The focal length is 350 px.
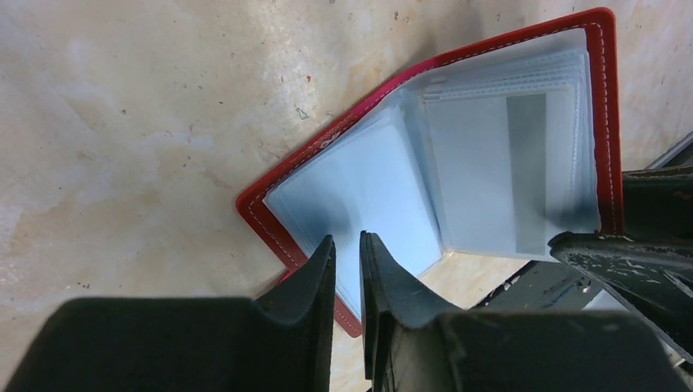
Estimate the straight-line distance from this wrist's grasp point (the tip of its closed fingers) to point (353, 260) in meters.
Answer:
0.021

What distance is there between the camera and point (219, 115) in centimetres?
11.7

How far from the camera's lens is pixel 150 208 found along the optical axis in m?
0.116

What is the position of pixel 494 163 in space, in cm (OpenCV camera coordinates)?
(6.0, -1.4, 14.9)

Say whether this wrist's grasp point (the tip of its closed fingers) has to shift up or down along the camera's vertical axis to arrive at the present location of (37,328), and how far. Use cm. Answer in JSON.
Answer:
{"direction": "down", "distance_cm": 2.3}

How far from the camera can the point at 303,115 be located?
0.133 meters

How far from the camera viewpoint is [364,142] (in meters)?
0.148

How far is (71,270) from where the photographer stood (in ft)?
0.362

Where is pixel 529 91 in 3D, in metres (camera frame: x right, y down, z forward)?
(0.064, -0.038, 0.125)

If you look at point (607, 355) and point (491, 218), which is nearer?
point (607, 355)

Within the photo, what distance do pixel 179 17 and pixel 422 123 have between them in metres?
0.098

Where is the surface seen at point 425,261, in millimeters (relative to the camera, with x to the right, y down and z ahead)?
(40, 36, 195)

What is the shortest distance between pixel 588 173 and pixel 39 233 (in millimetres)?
189

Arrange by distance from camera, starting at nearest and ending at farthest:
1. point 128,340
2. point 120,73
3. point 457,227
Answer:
point 128,340, point 120,73, point 457,227

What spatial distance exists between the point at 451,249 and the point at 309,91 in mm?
117

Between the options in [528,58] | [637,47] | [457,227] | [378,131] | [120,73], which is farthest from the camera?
[637,47]

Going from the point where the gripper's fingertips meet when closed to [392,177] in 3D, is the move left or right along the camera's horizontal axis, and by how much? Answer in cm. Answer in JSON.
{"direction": "right", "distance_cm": 1.8}

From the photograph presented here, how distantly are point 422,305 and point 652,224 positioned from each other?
14.1cm

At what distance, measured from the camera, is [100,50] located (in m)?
0.095

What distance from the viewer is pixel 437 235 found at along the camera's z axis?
19.1cm

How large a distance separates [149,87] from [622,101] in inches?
12.00

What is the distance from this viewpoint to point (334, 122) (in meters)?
0.140

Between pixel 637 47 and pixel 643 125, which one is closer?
pixel 637 47

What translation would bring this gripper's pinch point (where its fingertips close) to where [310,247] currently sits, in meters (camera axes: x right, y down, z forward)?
(-0.018, 0.003, 0.002)

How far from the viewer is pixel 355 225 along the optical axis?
161mm

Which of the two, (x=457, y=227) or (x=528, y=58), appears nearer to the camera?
(x=528, y=58)

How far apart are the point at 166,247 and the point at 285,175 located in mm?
49
